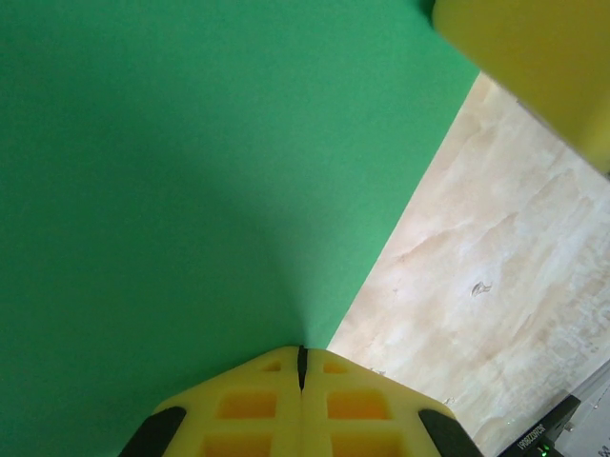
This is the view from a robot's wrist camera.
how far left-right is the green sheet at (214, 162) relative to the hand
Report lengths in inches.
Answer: Left 0.5 inches
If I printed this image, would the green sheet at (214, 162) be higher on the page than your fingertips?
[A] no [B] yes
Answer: B
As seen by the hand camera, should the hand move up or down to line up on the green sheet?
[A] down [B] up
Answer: B
